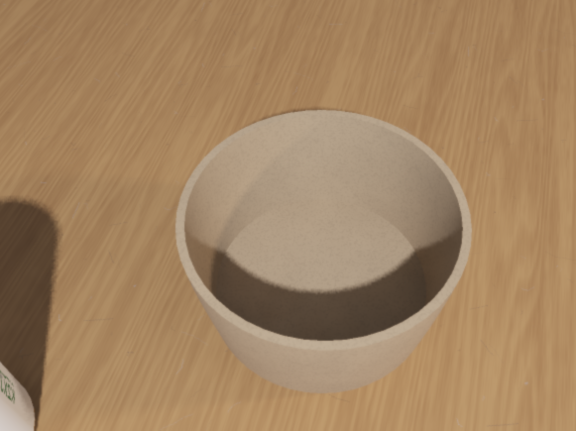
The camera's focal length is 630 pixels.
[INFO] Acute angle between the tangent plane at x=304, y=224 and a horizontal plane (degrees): 0
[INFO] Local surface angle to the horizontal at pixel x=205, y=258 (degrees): 83
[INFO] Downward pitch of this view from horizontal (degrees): 54
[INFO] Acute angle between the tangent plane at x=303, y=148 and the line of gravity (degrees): 7
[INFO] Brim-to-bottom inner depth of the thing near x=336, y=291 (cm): 6.6
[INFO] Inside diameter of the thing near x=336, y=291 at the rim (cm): 13.4
